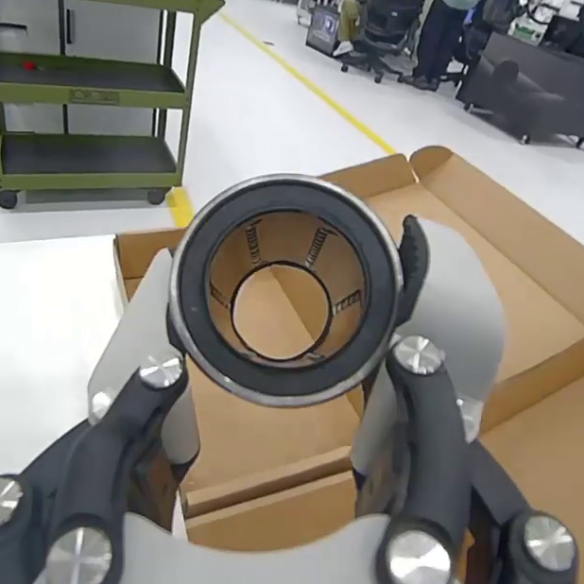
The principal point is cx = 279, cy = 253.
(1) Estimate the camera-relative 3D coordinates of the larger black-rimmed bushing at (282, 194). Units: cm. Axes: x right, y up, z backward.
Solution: (0.2, 1.3, -9.9)
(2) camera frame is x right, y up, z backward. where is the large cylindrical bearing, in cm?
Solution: (0.8, 0.4, -11.0)
